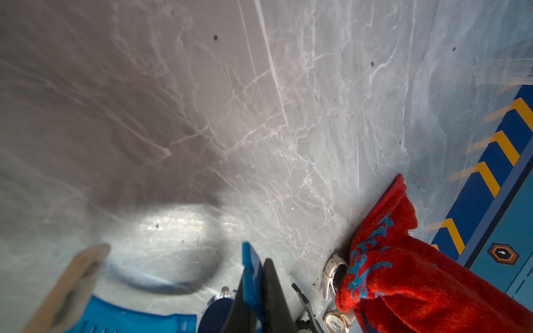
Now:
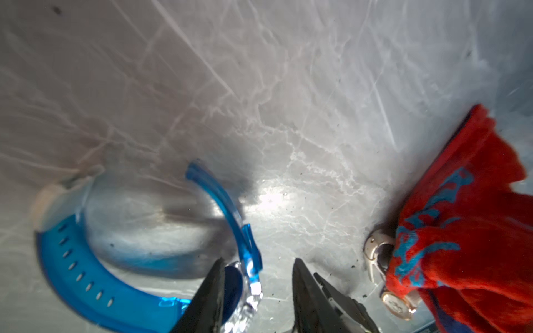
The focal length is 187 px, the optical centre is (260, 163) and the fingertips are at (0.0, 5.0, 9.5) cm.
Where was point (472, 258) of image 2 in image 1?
[398, 272]
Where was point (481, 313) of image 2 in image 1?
[398, 315]
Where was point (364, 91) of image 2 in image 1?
[352, 147]
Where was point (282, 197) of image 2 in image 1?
[289, 211]
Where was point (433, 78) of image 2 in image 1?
[383, 151]
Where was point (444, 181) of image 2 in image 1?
[380, 221]
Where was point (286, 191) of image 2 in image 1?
[293, 207]
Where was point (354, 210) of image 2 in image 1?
[326, 233]
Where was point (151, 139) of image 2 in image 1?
[228, 141]
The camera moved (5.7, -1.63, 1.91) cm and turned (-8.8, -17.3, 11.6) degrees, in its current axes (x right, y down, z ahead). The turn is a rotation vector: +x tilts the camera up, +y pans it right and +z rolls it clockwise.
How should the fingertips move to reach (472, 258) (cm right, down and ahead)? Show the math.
Same point in image 1: (398, 272)
Lens distortion: small
With the camera's turn undone = (398, 272) rotated by (8.8, 17.3, -11.6) degrees = (521, 224)
Shift in x = 521 - 472 = 49 px
Pixels from centre = 521 - 260 = 261 px
Depth = (focal length * move right - pixels from centre * move ahead) / shift = (187 * 5.7 - 261 * 1.91) / 49 = (1065.9 - 498.51) / 49 = 567.39 / 49 = 11.6 cm
Right of the camera ≈ 13.2 cm
Down from the camera ≈ 5.6 cm
From the fingertips = (right, down, depth) - fingertips = (13.2, 5.6, 11.6) - (0.0, 5.0, 9.5) = (13.2, 0.6, 2.1) cm
Between the fingers? no
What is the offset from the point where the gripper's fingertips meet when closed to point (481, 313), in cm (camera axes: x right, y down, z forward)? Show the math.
Same point in image 1: (398, 315)
Lens distortion: small
With the camera's turn undone = (398, 315) rotated by (8.8, 17.3, -11.6) degrees = (524, 273)
Shift in x = 524 - 481 = 43 px
Pixels from centre = 524 - 260 = 264 px
Depth = (focal length * move right - pixels from centre * move ahead) / shift = (187 * 5.7 - 264 * 1.91) / 43 = (1065.9 - 504.24) / 43 = 561.66 / 43 = 13.1 cm
Right of the camera ≈ 15.5 cm
Down from the camera ≈ 9.8 cm
From the fingertips = (right, down, depth) - fingertips = (15.5, 9.8, 13.1) - (0.0, 5.0, 9.5) = (15.5, 4.8, 3.6) cm
Between the fingers? no
